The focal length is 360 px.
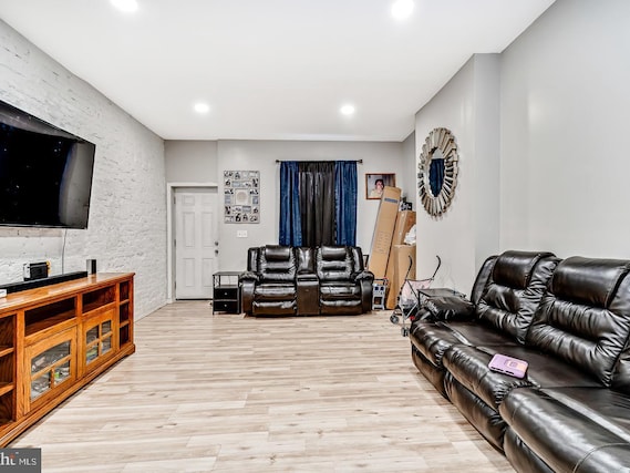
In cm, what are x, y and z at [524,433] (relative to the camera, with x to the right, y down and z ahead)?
(83, 78, 143)

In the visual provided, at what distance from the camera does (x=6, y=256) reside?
2736 millimetres

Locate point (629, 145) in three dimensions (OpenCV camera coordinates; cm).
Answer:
(176, -51, 201)

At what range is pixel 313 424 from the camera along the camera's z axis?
7.31 feet

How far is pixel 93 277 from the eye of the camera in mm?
3303

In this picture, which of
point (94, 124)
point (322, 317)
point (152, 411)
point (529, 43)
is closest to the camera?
point (152, 411)

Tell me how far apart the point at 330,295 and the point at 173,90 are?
324 cm

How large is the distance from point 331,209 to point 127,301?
3.60 metres

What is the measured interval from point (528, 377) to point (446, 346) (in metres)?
0.59

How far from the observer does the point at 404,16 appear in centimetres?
263

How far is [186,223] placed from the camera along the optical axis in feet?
21.0

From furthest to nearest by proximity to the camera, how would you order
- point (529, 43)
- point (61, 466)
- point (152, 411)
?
point (529, 43) > point (152, 411) > point (61, 466)

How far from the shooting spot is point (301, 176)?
20.4 ft

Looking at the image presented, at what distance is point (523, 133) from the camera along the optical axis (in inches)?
117

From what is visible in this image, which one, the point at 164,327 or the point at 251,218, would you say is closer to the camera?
the point at 164,327

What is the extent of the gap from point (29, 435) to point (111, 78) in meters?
3.20

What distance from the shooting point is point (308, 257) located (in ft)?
18.7

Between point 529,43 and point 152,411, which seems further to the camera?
point 529,43

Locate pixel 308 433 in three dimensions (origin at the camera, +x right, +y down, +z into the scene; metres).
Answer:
(-0.04, 1.15, 2.13)

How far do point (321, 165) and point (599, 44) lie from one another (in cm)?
436

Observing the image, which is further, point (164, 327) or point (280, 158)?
point (280, 158)

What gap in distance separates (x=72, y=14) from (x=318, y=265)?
4052 mm

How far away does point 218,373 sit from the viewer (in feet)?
10.1
